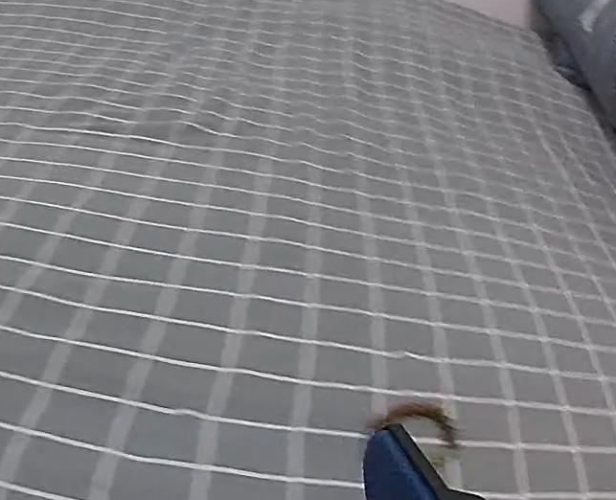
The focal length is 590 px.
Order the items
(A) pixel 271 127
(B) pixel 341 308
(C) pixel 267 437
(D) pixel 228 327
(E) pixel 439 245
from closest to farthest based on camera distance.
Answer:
(C) pixel 267 437, (D) pixel 228 327, (B) pixel 341 308, (E) pixel 439 245, (A) pixel 271 127

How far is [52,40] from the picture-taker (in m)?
0.751

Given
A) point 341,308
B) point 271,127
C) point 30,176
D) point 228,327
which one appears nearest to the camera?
point 228,327

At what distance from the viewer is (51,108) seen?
1.965 ft

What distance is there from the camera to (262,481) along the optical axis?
0.977 ft

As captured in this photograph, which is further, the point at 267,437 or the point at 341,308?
the point at 341,308

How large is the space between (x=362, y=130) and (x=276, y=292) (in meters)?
0.336

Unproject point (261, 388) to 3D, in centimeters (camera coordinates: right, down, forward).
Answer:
(-2.7, 8.4, 35.2)

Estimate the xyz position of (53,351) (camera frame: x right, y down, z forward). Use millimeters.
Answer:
(-154, 62, 333)

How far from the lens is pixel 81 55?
731 millimetres

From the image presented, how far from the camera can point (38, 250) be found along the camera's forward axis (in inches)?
16.03

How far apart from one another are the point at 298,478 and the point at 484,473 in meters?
0.120

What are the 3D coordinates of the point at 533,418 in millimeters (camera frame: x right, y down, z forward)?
(163, 112, 382)

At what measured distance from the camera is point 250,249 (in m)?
0.467

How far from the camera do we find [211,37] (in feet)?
2.751

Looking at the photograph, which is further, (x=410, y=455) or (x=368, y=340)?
(x=368, y=340)

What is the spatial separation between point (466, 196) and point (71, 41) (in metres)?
0.570

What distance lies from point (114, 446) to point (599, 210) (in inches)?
25.42

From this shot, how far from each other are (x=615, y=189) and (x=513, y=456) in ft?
1.827

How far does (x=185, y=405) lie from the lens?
32.6 cm

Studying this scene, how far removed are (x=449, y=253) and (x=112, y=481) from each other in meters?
0.363

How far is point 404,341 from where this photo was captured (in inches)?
16.40

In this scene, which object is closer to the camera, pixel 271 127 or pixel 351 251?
pixel 351 251
